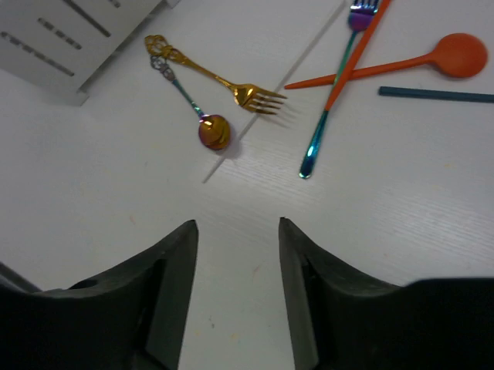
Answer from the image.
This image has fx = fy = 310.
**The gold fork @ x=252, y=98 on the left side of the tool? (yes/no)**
No

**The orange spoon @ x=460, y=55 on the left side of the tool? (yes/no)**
No

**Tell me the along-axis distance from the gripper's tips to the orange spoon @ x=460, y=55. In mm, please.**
170 millimeters

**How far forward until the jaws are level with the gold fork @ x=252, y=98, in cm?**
19.1 centimeters

